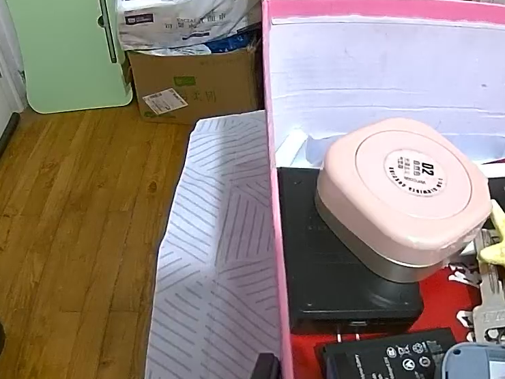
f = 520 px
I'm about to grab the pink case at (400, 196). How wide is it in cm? Around 7.3 cm.
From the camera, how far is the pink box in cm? Around 26.8 cm.
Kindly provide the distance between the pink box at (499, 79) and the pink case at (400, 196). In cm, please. Around 11.4 cm.
